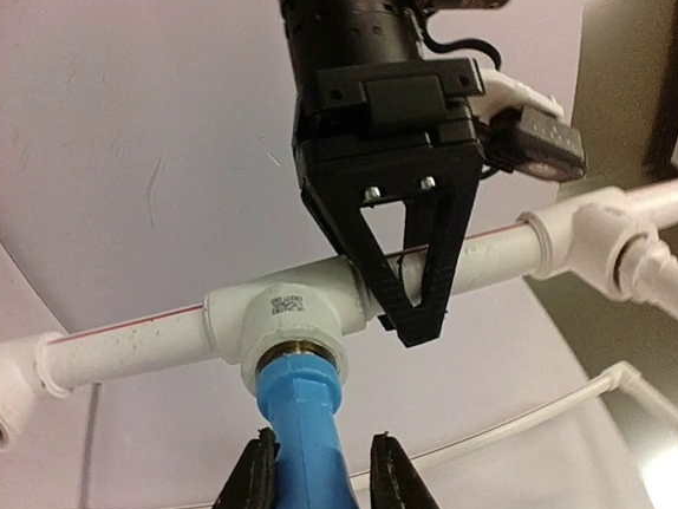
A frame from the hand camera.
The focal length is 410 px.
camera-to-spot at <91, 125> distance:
44.7 centimeters
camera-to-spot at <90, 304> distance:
62.7 centimeters
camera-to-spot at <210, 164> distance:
52.8 centimeters
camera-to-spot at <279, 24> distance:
43.1 centimeters
